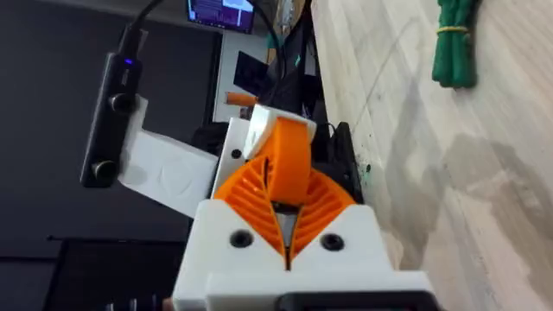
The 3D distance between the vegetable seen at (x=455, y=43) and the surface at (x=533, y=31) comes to 2.1 inches.
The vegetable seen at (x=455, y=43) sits 10.1 inches from the camera.
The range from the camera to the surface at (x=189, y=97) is 73.7 inches.
